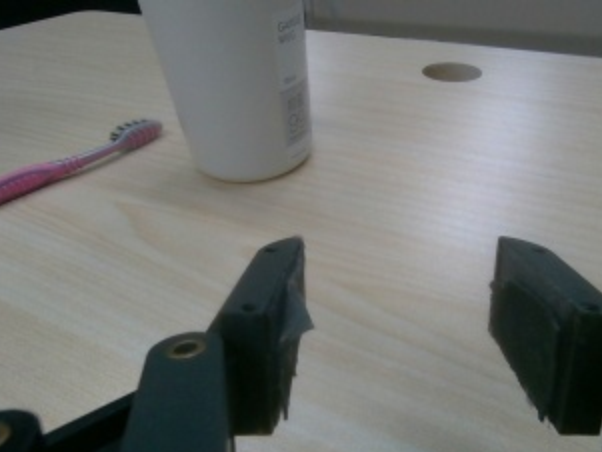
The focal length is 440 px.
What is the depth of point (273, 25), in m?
0.19
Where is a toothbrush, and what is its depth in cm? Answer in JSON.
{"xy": [135, 135], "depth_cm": 26.8}
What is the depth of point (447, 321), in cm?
15.8
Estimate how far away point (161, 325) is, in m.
0.16
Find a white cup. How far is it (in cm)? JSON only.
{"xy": [229, 43], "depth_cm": 18.7}
